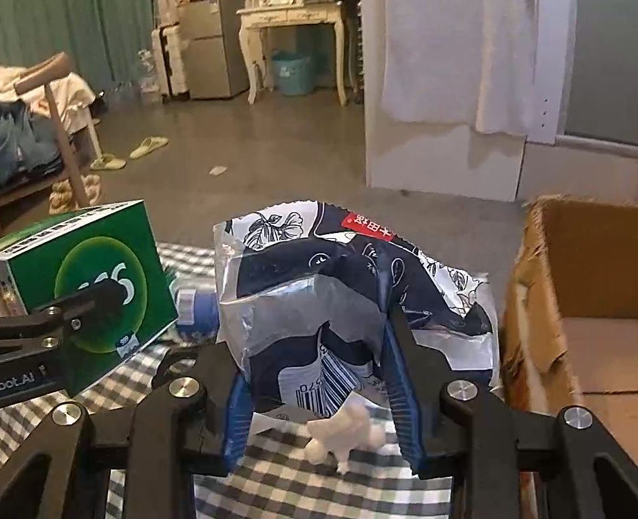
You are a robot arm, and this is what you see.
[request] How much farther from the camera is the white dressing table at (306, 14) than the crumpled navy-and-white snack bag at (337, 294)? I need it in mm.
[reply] 2140 millimeters
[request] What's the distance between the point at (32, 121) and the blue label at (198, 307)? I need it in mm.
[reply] 1100 millimeters
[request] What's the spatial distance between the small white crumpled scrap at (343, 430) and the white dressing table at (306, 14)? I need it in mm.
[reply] 2609 millimeters
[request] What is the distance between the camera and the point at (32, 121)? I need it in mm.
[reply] 950 millimeters
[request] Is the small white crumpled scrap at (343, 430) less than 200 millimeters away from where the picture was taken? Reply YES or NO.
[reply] NO
